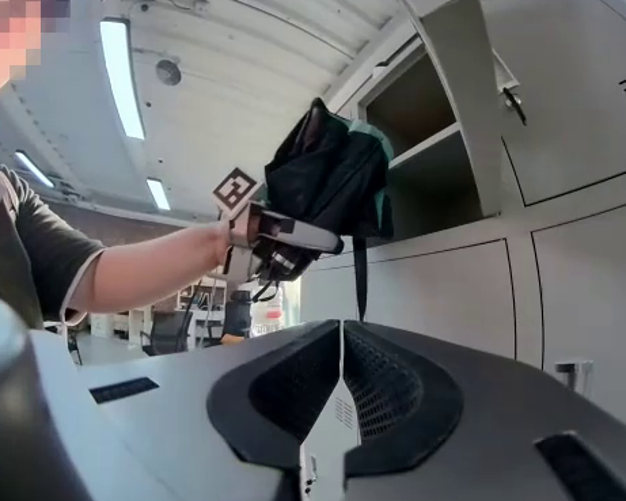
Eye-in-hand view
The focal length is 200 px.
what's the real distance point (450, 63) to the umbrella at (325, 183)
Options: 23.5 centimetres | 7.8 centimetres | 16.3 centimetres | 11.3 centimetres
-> 23.5 centimetres
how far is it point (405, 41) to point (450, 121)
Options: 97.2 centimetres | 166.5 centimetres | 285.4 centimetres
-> 97.2 centimetres
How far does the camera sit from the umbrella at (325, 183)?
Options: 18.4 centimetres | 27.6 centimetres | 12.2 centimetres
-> 27.6 centimetres
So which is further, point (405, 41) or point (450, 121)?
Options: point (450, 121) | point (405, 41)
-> point (405, 41)
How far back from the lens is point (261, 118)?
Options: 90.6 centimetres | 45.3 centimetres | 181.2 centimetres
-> 181.2 centimetres
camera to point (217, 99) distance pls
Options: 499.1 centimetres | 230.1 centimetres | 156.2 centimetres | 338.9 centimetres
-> 156.2 centimetres
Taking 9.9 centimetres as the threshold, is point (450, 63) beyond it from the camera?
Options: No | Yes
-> No
